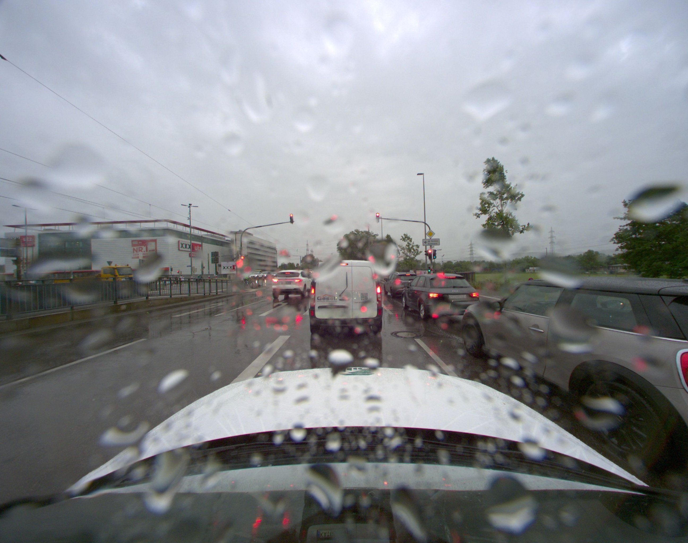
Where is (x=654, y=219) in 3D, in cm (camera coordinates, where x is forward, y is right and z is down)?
(2941, 3491, -564)

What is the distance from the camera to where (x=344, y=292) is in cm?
590

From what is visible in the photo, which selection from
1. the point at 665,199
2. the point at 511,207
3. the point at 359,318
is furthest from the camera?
the point at 665,199

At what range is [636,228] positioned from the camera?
3131 cm

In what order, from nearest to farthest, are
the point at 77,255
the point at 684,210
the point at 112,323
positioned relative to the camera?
the point at 112,323 < the point at 77,255 < the point at 684,210

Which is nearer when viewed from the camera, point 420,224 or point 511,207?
point 511,207

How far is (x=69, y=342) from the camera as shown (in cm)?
759

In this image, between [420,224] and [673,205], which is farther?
[673,205]

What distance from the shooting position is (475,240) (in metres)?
21.9

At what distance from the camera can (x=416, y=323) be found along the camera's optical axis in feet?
24.3

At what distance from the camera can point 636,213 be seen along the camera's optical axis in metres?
29.3

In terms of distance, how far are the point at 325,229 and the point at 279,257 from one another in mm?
9184

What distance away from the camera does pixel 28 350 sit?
6603 millimetres

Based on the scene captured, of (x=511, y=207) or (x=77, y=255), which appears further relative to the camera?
(x=77, y=255)

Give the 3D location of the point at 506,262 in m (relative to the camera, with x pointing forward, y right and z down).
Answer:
(16.44, 10.05, -0.49)

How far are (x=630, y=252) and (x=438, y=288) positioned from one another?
1521 inches

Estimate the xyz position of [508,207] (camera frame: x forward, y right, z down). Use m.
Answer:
(16.85, 10.48, -4.01)

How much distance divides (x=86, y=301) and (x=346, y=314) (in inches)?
342

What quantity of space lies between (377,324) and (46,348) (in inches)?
358

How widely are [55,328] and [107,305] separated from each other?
2297mm

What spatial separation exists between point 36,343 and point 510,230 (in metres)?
21.0

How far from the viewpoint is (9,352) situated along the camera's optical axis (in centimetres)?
624

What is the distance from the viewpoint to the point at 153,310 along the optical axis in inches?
403
